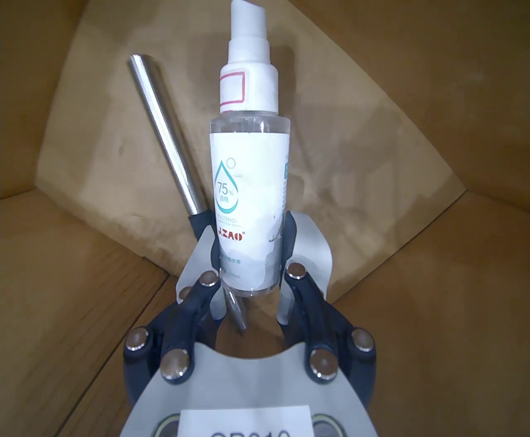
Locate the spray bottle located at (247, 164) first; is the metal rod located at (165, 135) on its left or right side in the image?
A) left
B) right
A) left
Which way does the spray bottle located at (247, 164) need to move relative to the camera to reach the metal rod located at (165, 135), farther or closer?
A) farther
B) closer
A) farther
